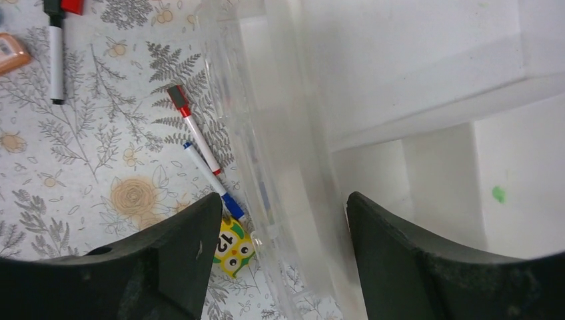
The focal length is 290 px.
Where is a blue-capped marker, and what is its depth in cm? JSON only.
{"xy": [232, 206], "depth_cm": 33.3}
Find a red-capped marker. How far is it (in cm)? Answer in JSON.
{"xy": [179, 99], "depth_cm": 30.1}
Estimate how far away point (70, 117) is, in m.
0.28
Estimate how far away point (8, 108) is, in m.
0.27
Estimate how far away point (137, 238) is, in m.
0.09
